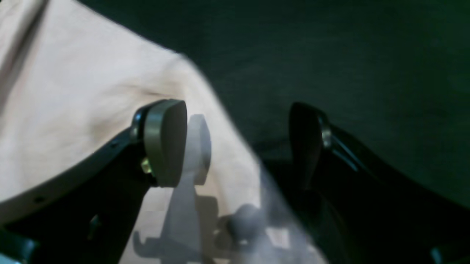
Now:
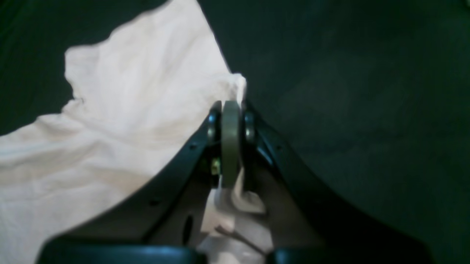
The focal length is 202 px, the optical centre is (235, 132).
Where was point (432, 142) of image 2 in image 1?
[391, 129]
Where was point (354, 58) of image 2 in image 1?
[286, 30]
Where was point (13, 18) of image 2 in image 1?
out of view
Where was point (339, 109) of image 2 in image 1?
[273, 98]
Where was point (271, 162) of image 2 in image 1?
on the gripper
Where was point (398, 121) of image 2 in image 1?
[348, 107]
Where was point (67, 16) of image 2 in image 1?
out of view
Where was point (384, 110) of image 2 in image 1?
[330, 95]
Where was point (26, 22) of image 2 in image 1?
out of view
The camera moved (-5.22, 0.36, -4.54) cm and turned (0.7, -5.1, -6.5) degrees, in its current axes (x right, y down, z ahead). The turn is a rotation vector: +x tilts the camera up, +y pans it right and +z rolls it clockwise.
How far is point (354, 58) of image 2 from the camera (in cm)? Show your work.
Match in image 1: (286, 30)
Lens distortion: small
Corrected for the turn = (286, 30) rotated by (-0.7, 5.1, 6.5) degrees = (317, 38)
Disparity in x = 317 − 354 = -37 px
Pixels from centre = 317 − 235 = 82 px
Depth = (focal length × move right − pixels from centre × move ahead) ÷ disparity = (202 × (-5.22) − 82 × (-4.54)) ÷ (-37) = (-1054.44 − (-372.28)) ÷ (-37) = -682.16 ÷ (-37) = 18.4 cm
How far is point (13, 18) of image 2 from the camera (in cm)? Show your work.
Match in image 1: out of view, so can't triangulate
Depth ≈ 25.1 cm
